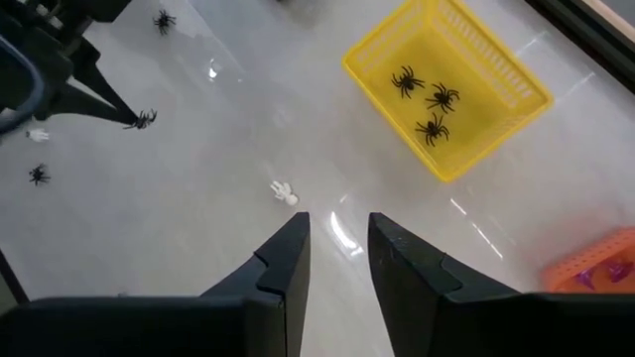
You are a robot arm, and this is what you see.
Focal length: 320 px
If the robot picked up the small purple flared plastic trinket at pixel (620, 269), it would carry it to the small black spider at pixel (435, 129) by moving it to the left in the frame.
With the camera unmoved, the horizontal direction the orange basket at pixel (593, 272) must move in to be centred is left.
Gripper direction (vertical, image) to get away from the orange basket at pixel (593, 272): up.
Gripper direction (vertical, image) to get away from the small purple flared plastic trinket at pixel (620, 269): up.
